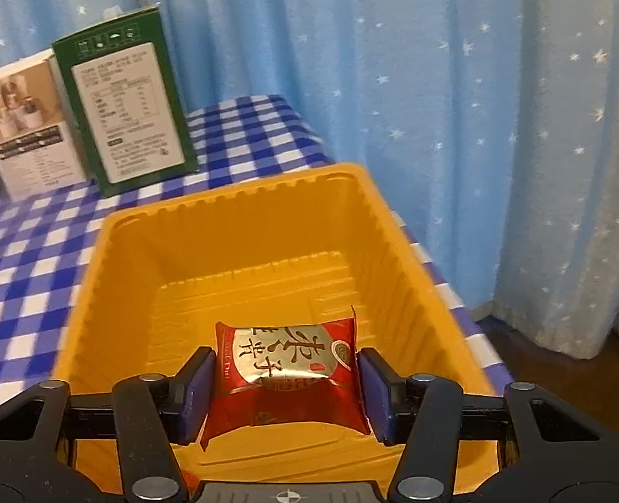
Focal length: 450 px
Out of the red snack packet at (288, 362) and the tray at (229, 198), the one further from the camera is the tray.
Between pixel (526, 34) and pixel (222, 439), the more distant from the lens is pixel (526, 34).
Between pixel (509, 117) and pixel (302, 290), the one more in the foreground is pixel (302, 290).
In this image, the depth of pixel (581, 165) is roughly 0.793 meters.
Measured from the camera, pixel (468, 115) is 0.829 meters away.
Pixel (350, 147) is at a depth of 0.861 meters.
